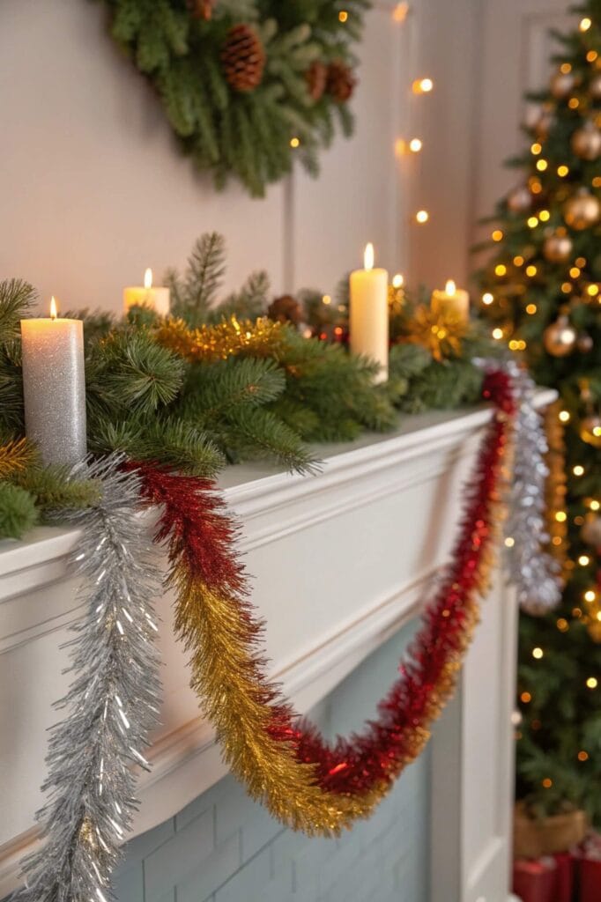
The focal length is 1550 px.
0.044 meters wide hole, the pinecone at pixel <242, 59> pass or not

no

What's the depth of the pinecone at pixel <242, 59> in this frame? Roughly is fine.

I'd say 2.5 meters.

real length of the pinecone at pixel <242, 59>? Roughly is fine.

About 0.1 meters, I think.

